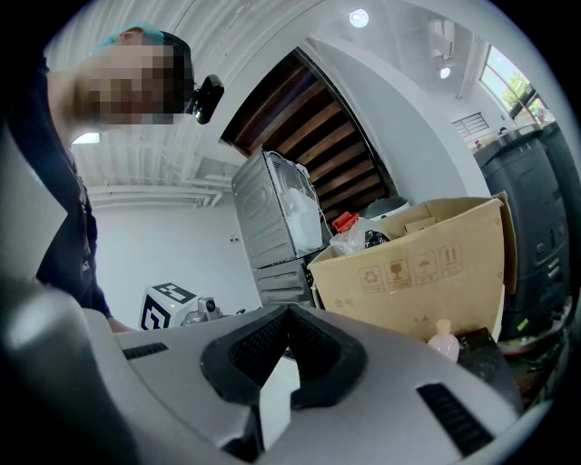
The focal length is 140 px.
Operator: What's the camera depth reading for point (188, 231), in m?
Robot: 1.935
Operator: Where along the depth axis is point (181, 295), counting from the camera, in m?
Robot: 0.141
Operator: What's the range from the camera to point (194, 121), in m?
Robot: 1.091
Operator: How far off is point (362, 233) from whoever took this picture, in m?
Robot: 0.512
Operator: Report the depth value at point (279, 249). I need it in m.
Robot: 0.846
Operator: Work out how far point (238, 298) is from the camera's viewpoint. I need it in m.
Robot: 2.158
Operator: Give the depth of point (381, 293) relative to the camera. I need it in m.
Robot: 0.273
